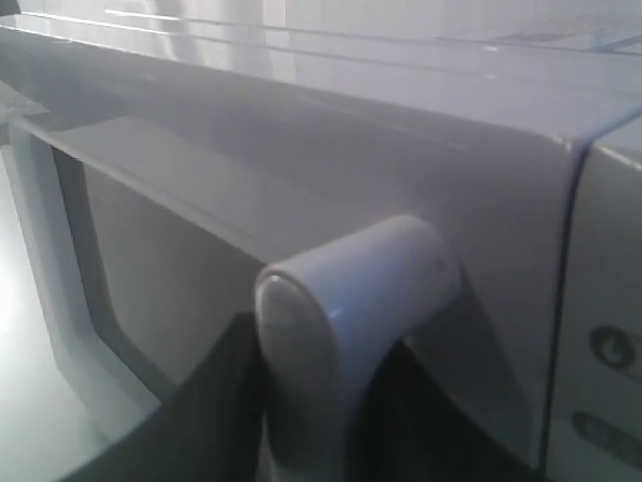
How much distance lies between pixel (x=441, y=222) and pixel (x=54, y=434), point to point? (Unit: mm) Around 354 millimetres.
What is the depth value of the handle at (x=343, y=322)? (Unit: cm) Around 8.7 centimetres.
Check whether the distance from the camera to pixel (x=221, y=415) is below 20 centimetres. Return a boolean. True
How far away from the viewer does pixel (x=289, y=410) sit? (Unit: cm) Around 9.8 centimetres.
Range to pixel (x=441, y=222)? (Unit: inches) Around 4.0 inches.
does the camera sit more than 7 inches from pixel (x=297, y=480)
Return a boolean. False
